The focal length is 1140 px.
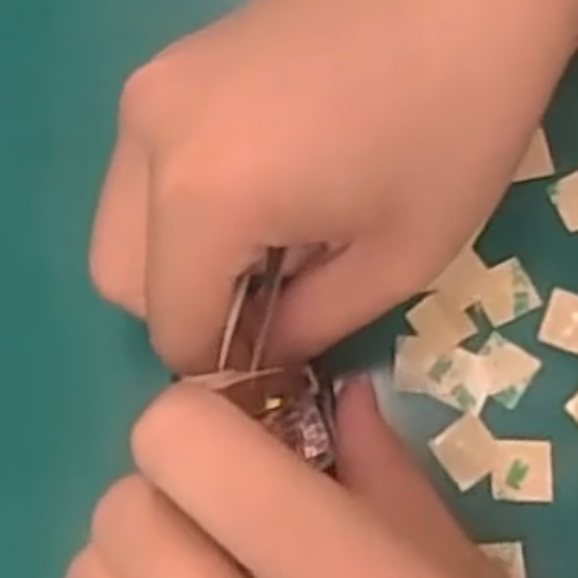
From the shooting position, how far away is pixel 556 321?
1.014 feet

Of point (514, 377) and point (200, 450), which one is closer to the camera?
point (200, 450)

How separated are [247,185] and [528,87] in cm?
6.6

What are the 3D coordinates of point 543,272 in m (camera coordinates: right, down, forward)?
(0.070, -0.005, 0.313)

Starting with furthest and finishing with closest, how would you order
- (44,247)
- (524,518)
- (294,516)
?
(44,247) → (524,518) → (294,516)

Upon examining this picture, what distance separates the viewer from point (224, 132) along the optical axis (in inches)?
9.10

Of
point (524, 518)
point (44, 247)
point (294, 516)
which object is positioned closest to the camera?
point (294, 516)

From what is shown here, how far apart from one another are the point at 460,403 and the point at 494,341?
1.9cm

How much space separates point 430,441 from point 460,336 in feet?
0.095

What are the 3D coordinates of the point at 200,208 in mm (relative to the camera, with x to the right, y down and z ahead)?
(-18, -16, 230)

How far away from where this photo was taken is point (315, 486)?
0.723ft

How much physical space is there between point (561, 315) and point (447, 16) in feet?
0.342

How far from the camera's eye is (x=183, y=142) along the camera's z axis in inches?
9.12

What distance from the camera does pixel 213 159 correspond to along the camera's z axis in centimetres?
22.9

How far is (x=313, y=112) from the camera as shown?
0.233m

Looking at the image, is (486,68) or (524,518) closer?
(486,68)

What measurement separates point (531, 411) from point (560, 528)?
0.030 m

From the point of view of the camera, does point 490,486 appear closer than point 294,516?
No

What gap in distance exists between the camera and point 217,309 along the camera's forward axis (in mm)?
248

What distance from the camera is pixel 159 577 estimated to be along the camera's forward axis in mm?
233

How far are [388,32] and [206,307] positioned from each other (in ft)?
0.232

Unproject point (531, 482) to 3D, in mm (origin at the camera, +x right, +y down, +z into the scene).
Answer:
(63, 50, 300)

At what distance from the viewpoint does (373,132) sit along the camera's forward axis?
0.764ft
